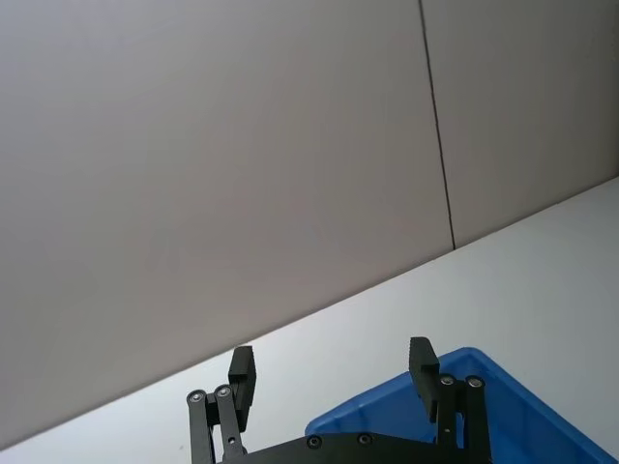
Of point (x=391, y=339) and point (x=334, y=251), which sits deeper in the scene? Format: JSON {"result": "point (x=334, y=251)"}
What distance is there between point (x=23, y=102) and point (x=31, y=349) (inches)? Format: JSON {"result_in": 11.8}
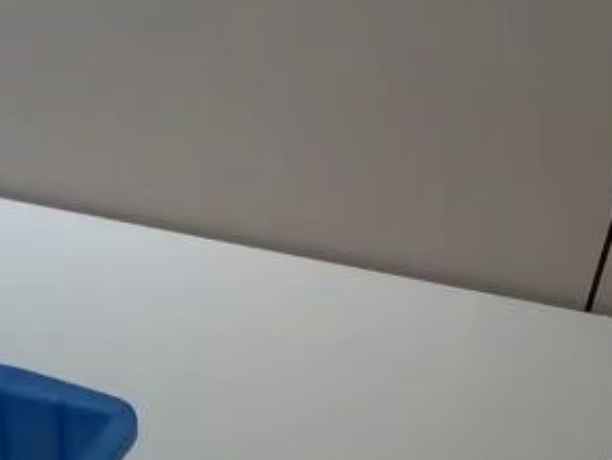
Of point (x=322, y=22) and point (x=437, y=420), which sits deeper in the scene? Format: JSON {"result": "point (x=322, y=22)"}
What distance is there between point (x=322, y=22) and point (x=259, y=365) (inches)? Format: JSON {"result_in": 8.2}
